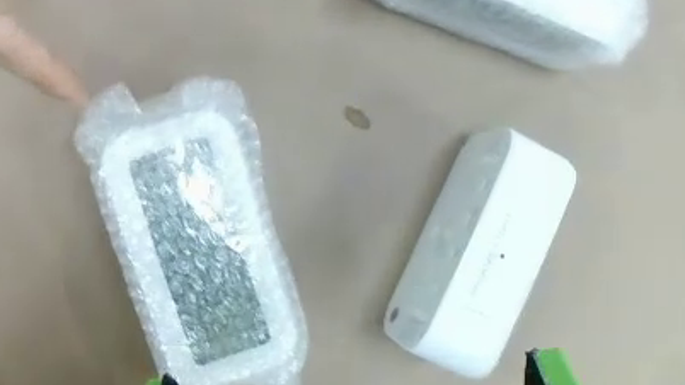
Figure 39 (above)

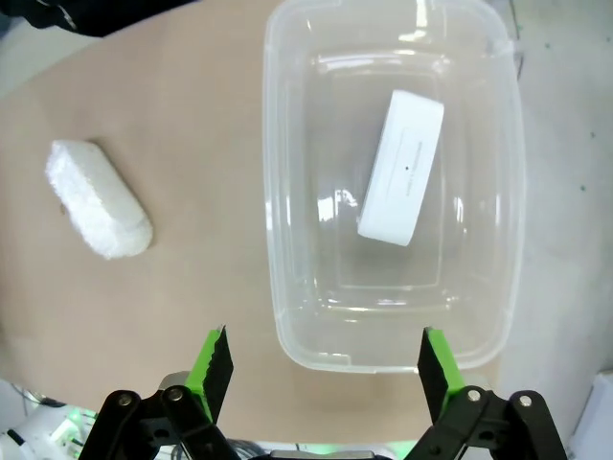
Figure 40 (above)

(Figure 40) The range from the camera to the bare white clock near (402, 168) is 28 cm.
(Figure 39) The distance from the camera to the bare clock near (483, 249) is 31 cm.
